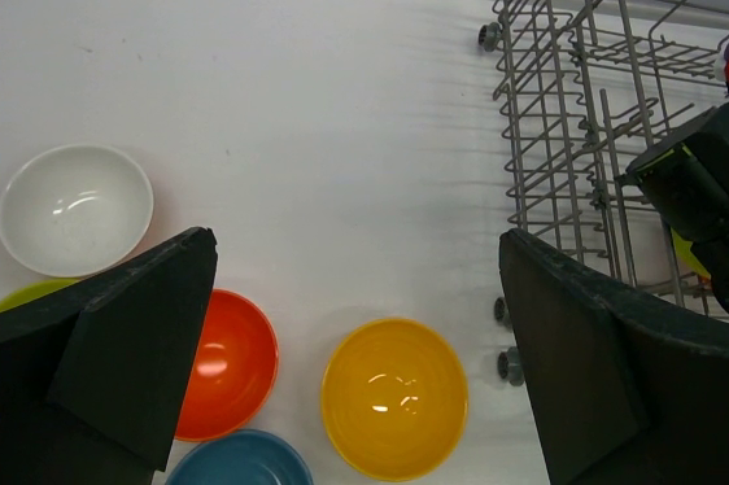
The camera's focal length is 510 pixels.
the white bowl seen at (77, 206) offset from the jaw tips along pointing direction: 18.5 centimeters
